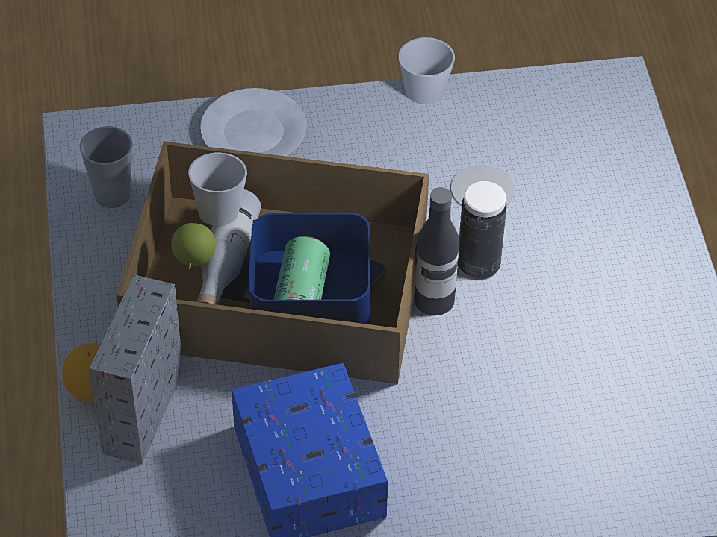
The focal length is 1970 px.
(1) what is distance of the jar at (482, 229) to the camera
Give it in meters. Number only.
Solution: 2.83
(2) What's the z-distance of the bin at (341, 268) from the camera in meters? Number only.
Solution: 2.89
(3) what is distance between the surface at (241, 57) and the bottle at (437, 257)
Give it in meters. Number only.
Solution: 1.81
(4) I want to know how far the surface at (382, 378) is from the camera. Give it in meters. Number only.
Solution: 2.80
(5) I'd like to know how much farther the surface at (241, 57) is than the surface at (347, 227) from where the camera is. Give it in meters. Number only.
Solution: 1.61
(6) Please compute the straight-line distance between the jar at (482, 229) and the bin at (341, 268). Give it in meters. Number only.
Solution: 0.22
(7) Now find how far the surface at (82, 527) is from the surface at (347, 463). Give it in meters. Number only.
Solution: 0.37
(8) Find the distance between the bottle at (437, 257) and the camera. Give it in meters. Number only.
Solution: 2.78
